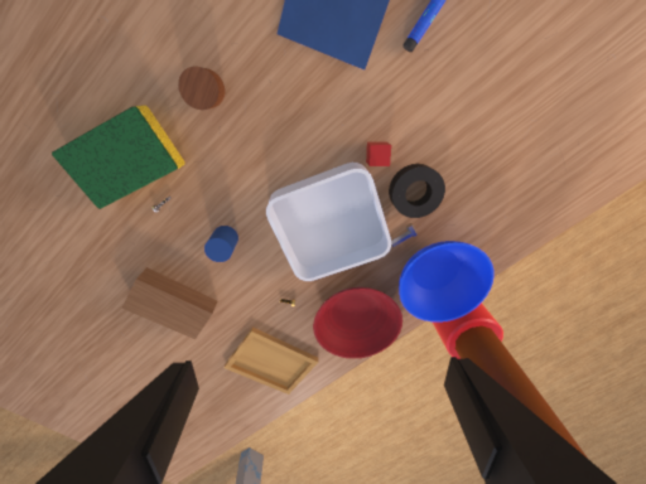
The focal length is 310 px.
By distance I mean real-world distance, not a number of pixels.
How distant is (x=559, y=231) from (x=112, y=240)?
0.600 m

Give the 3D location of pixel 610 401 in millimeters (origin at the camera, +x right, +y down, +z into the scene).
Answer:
(1614, 897, 1733)

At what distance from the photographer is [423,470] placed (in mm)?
1961

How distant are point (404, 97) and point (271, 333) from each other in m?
0.375

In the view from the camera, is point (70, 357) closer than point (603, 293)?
Yes

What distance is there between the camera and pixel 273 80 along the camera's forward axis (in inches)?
12.89

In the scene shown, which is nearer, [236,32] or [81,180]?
[236,32]

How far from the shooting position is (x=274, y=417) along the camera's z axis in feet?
1.881

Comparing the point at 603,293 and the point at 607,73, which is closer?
the point at 607,73

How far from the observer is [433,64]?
328mm

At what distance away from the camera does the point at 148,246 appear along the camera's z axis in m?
0.407

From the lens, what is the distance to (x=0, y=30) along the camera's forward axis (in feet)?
0.979

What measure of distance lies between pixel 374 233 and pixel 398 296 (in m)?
0.116

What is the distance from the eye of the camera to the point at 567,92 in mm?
346

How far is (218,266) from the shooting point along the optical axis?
42.5 cm

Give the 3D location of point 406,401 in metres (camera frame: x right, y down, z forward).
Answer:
(0.450, 0.856, 1.654)

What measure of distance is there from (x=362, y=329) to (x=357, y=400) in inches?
53.28
